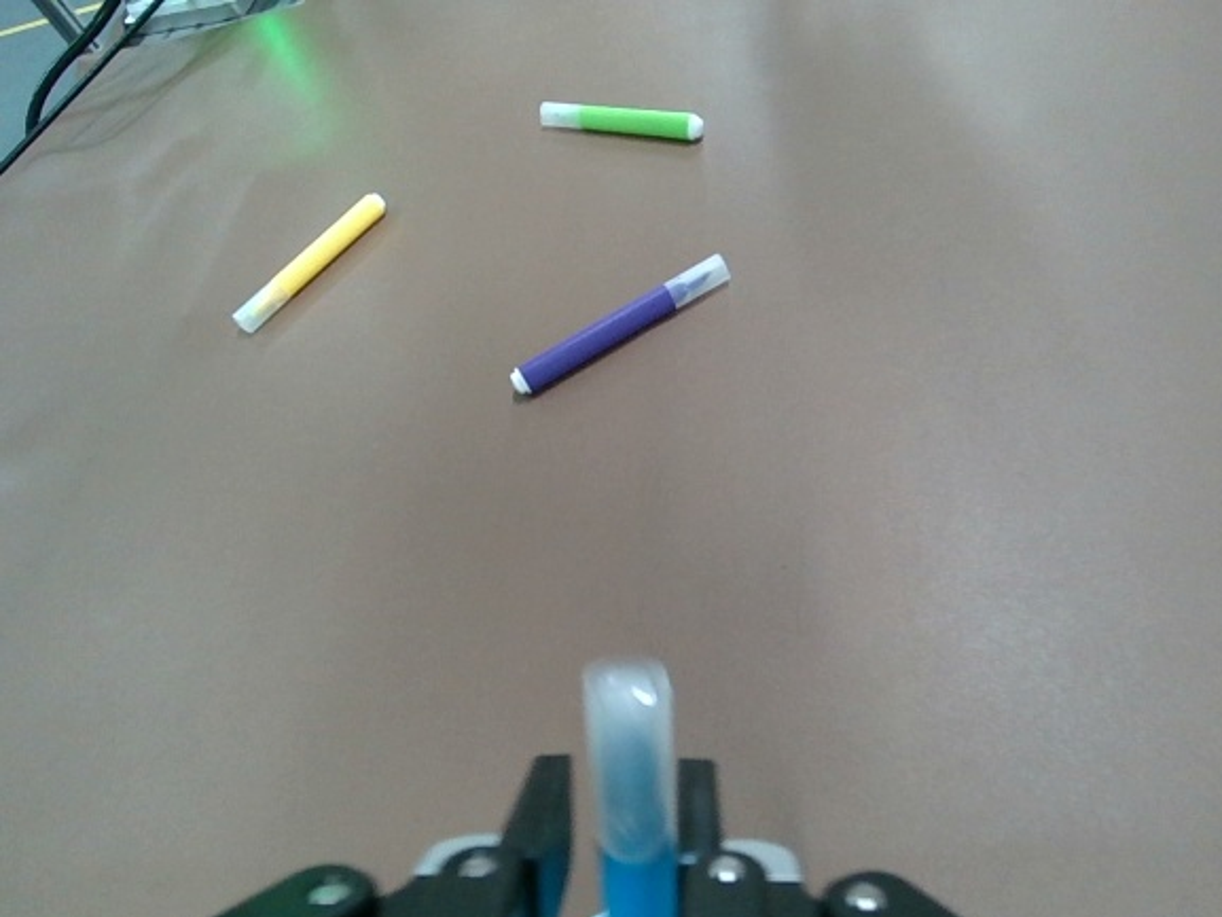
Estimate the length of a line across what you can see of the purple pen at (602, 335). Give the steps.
Real size: about 13.3 cm
Endpoints: (516, 386), (726, 263)
Size in pixels = sqrt((726 - 516)^2 + (386 - 263)^2) = 243 px
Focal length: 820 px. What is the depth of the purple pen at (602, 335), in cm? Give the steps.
Depth = focal length * real size / size in pixels = 820 * 13.3 / 243 = 44.9 cm
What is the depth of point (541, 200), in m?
0.536
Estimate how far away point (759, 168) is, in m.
0.499
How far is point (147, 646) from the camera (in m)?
0.407
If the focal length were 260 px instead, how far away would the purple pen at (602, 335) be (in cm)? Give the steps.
Depth = focal length * real size / size in pixels = 260 * 13.3 / 243 = 14.2 cm
